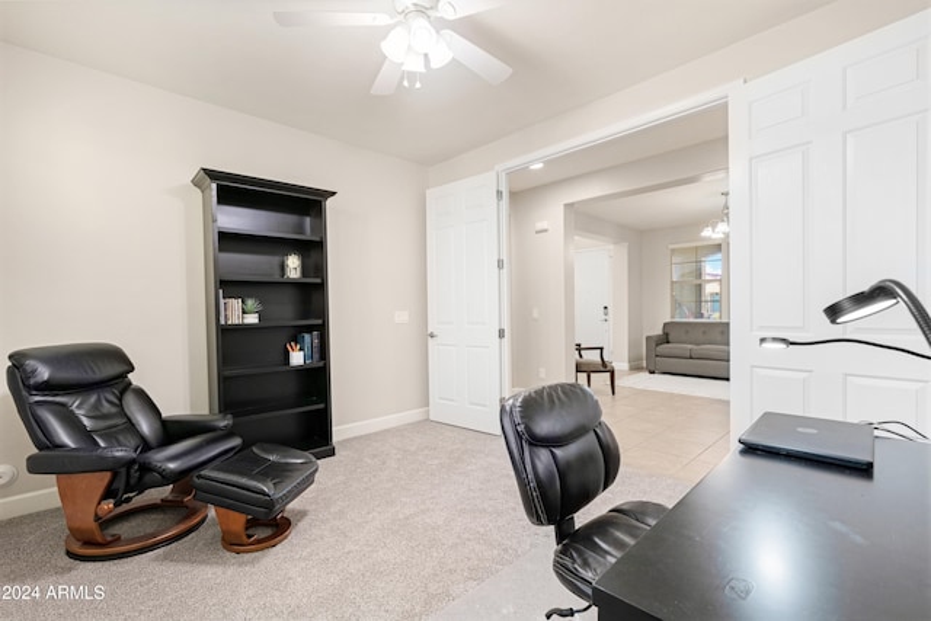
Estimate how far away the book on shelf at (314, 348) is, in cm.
337.1
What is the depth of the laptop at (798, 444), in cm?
120.9
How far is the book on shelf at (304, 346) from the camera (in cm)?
335.2
